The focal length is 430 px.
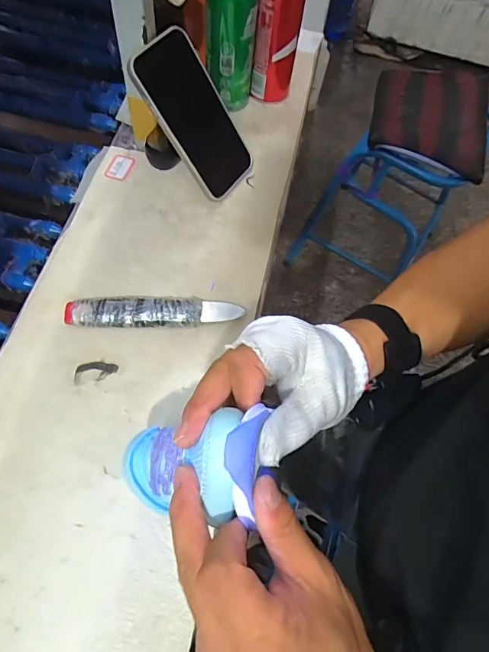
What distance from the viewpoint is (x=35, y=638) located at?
0.313 m

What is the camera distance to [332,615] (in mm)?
223

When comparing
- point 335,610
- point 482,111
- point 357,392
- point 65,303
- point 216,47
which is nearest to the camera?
point 335,610

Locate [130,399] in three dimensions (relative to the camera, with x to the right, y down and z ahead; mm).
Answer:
(-102, 65, 383)

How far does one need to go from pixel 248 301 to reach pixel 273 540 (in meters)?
0.242

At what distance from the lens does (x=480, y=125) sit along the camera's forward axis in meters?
0.821

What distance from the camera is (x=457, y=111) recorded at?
841 millimetres

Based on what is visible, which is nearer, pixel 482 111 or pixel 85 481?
pixel 85 481

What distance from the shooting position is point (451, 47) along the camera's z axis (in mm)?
1615

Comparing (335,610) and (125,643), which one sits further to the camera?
(125,643)

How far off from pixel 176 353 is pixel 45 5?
680 millimetres

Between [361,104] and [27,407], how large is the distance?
1639mm

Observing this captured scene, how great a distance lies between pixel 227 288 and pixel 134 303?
9.5cm

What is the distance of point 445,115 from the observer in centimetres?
84.3

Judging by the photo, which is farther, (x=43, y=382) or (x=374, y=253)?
(x=374, y=253)

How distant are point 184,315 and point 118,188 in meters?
0.187

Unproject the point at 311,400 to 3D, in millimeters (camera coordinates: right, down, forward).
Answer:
(43, 47, 277)

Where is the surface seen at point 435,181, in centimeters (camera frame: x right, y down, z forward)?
(39.6, -30.2, 87.3)

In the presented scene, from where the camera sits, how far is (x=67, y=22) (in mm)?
676

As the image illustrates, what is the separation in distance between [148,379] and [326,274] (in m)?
0.974

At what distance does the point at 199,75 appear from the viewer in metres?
0.430

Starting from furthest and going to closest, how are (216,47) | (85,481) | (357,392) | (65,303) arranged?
(216,47)
(65,303)
(85,481)
(357,392)

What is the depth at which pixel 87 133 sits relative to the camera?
0.608m
